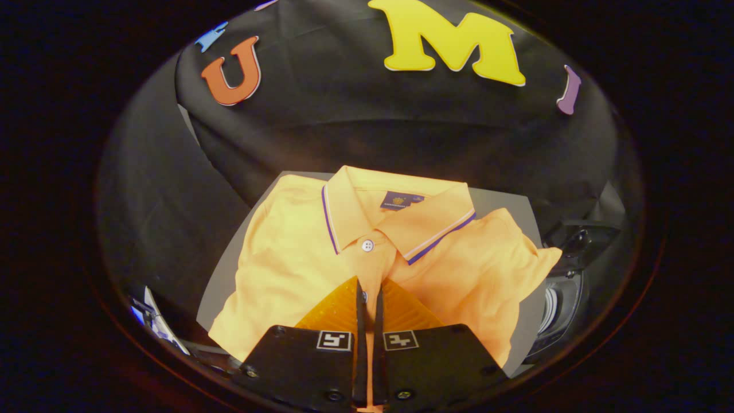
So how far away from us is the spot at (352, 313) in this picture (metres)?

Estimated at 0.098 m.

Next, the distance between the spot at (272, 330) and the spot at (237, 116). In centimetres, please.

Straight line: 66.6 cm.

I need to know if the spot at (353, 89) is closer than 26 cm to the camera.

Nope

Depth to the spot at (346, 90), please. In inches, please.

About 13.9 in.

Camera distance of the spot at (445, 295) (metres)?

0.147 m.

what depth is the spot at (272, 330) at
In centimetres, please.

The depth is 6.2 cm.

